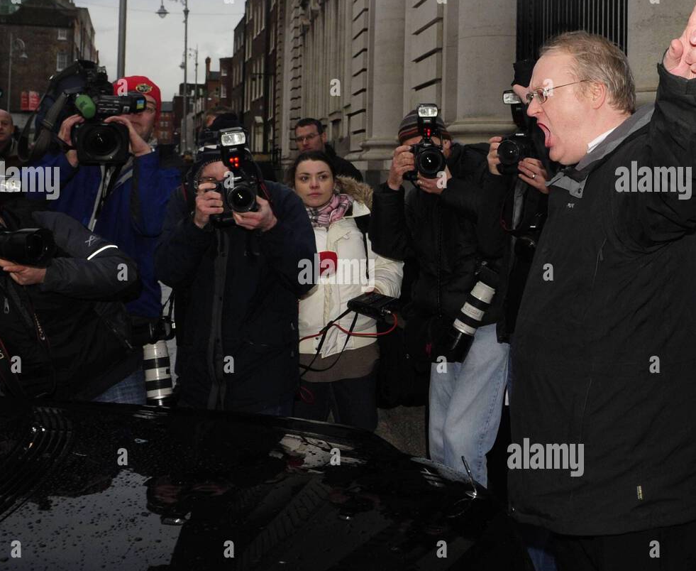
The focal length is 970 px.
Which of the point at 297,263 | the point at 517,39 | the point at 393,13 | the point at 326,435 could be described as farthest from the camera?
the point at 393,13

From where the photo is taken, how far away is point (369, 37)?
16097mm

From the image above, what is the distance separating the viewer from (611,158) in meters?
2.38

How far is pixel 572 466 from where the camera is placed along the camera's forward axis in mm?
2398

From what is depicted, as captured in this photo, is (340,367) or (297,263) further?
(340,367)

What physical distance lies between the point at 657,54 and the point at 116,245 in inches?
154

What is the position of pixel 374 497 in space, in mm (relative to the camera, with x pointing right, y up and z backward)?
(69, -541, -2455)

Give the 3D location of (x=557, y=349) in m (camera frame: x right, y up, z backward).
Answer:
(0.53, -0.16, -2.45)

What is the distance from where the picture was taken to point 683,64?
6.82 ft

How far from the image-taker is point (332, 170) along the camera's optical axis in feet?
16.6

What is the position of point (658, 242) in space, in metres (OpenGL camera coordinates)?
(0.73, 0.10, -2.29)

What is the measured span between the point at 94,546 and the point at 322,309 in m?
2.90

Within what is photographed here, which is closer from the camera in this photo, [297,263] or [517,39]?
[297,263]

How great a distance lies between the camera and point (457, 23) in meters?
11.1

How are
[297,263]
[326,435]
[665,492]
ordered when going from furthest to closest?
[297,263], [326,435], [665,492]

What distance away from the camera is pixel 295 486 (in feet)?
8.07

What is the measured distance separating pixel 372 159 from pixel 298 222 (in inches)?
437

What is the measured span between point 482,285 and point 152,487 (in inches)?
89.1

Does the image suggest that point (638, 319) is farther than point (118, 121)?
No

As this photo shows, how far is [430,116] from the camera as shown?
4.50 metres

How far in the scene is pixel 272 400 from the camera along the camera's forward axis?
4.02 metres

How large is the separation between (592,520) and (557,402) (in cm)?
30

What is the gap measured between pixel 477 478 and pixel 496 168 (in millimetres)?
1383
